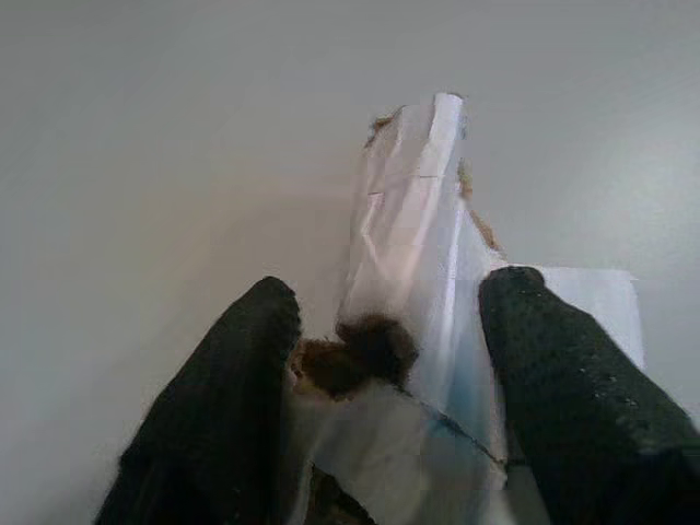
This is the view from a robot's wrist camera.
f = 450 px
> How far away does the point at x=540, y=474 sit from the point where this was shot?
Roughly 2.6 in.
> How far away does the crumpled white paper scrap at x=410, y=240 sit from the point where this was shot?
Roughly 3.2 in.
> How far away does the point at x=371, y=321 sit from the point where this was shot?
Roughly 3.1 in.
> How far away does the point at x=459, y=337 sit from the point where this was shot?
Roughly 3.2 in.
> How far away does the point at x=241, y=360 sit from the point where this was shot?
Roughly 2.8 in.
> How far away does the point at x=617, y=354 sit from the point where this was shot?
Roughly 2.6 in.
